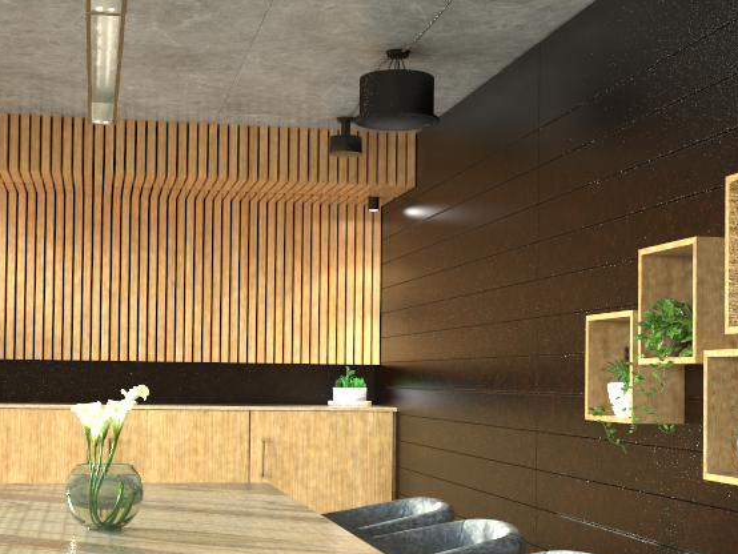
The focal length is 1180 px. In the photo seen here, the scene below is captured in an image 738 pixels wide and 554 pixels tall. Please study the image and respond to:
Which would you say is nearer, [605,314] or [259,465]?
[605,314]

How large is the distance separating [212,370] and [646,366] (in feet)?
20.1

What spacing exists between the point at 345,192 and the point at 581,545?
14.9 feet

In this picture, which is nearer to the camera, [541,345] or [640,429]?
[640,429]

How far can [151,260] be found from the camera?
10200 millimetres

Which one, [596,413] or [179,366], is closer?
[596,413]

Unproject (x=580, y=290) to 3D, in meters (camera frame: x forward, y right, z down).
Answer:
(6.35, 1.11, 0.08)

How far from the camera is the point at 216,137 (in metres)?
9.27

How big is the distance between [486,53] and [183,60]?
6.18 feet

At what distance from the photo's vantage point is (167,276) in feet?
34.2

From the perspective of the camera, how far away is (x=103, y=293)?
10.1 metres

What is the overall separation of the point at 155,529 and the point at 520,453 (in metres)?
3.23

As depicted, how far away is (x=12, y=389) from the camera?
1003cm

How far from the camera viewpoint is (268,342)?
1038 cm

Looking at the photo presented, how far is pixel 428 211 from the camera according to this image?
30.3ft

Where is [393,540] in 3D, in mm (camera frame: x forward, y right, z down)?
(4881, 103, 1096)

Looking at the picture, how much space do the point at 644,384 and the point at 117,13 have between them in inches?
105

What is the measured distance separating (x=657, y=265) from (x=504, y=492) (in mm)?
2634

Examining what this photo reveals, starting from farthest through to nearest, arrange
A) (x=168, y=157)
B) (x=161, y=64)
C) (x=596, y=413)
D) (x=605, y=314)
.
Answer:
(x=168, y=157)
(x=161, y=64)
(x=605, y=314)
(x=596, y=413)

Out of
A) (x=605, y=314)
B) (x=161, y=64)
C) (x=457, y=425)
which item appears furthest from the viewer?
(x=457, y=425)

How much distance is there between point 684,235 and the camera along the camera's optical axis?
528 cm

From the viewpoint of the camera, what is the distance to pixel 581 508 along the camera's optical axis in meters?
6.22

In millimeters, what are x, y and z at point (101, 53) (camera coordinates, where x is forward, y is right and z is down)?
(5070, -1145, -955)
